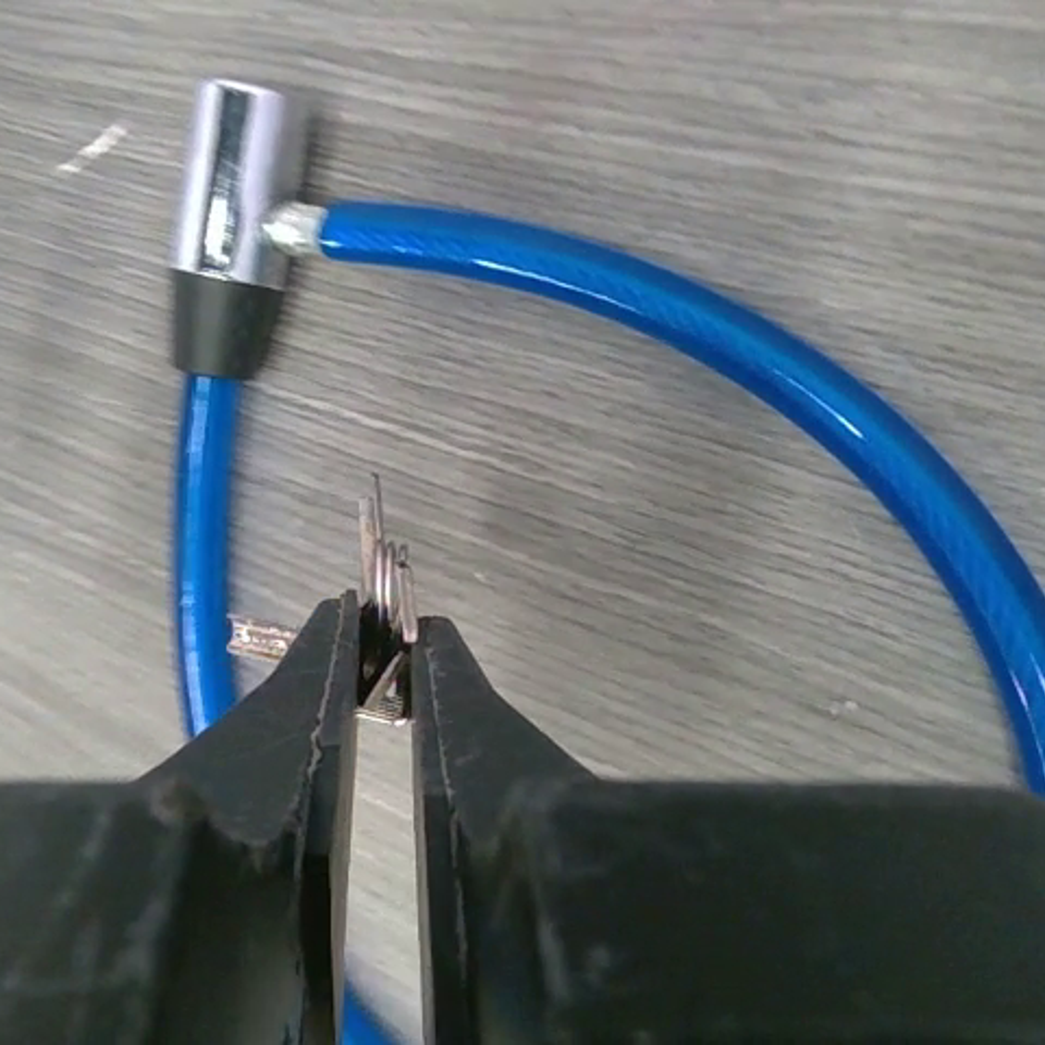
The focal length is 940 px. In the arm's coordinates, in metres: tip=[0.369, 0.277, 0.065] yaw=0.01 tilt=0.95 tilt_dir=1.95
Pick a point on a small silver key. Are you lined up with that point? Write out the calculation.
Small silver key: pixel (382, 571)
Going straight down, the gripper lands at: (505, 603)
Error right in the picture ≈ 0.002 m
Error up in the picture ≈ 0.010 m
Picture right, in the arm's axes = (cos(yaw), sin(yaw)) = (cos(0.01), sin(0.01)) = (1.000, 0.010)
Picture up, in the arm's axes = (-sin(yaw), cos(yaw)) = (-0.010, 1.000)
Move = error right × picture right + error up × picture up = 0.002 × (1.000, 0.010) + 0.010 × (-0.010, 1.000) = (0.002, 0.010) m
New position = tip + move = (0.369, 0.277) + (0.002, 0.010) = (0.371, 0.287) m
Length of the move = √(0.002² + 0.010²) = 0.010 m
Lined up (within 0.02 m)? 0.010 < 0.02, so yes
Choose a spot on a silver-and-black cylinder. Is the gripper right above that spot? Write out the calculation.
Silver-and-black cylinder: pixel (236, 218)
Going straight down, the gripper lands at: (505, 603)
Error right in the picture ≈ -0.051 m
Error up in the picture ≈ 0.081 m
Picture right, in the arm's axes = (cos(yaw), sin(yaw)) = (cos(0.01), sin(0.01)) = (1.000, 0.010)
Picture up, in the arm's axes = (-sin(yaw), cos(yaw)) = (-0.010, 1.000)
Move = error right × picture right + error up × picture up = -0.051 × (1.000, 0.010) + 0.081 × (-0.010, 1.000) = (-0.052, 0.080) m
New position = tip + move = (0.369, 0.277) + (-0.052, 0.080) = (0.317, 0.357) m
Length of the move = √((-0.052)² + 0.080²) = 0.095 m
Lined up (within 0.02 m)? 0.095 ≥ 0.02, so no
